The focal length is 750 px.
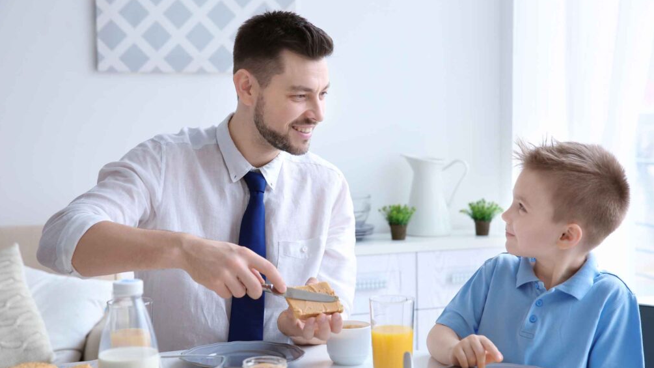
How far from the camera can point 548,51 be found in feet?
11.7

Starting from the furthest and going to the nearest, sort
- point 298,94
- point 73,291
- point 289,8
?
1. point 289,8
2. point 73,291
3. point 298,94

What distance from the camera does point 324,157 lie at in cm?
359

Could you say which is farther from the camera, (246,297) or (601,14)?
(601,14)

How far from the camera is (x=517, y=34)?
3737 millimetres

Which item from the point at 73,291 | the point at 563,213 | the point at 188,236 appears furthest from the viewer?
the point at 73,291

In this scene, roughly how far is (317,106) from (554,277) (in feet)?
2.57

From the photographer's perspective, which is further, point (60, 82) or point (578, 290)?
point (60, 82)

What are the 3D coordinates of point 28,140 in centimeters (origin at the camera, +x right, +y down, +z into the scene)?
(-125, -18, 313)

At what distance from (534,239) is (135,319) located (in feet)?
3.25

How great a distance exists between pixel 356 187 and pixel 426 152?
1.41ft

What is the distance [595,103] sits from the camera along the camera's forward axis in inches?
129

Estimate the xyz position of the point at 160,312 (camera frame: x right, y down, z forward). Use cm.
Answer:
(-45, 35, 203)

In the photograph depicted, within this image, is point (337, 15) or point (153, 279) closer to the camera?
point (153, 279)

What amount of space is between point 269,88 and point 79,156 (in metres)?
1.43

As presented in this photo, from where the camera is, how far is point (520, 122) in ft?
12.2

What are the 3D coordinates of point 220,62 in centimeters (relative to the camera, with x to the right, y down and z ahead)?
(-48, -55, 336)

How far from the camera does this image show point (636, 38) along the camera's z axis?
9.92ft

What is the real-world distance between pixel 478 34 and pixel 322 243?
2.08 metres

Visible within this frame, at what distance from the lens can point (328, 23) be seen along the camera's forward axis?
11.7ft

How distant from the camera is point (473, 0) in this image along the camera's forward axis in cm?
380

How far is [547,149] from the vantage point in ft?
5.86

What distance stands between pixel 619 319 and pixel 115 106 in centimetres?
234
